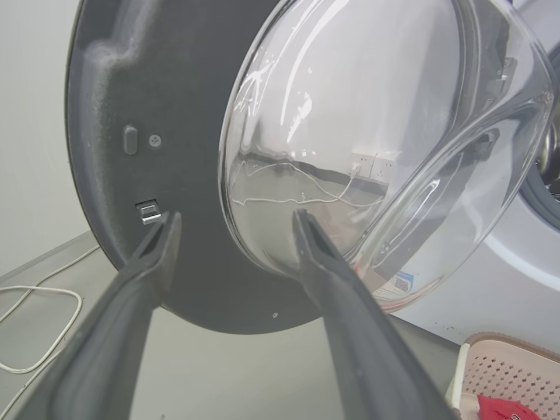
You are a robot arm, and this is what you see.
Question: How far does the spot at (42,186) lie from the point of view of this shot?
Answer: 30 inches

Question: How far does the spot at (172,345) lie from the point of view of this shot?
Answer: 24 inches

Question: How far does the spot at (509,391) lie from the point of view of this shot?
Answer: 20 inches

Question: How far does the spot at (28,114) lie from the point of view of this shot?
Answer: 26 inches

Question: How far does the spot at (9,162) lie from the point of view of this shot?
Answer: 26 inches

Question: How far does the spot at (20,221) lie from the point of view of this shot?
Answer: 29 inches

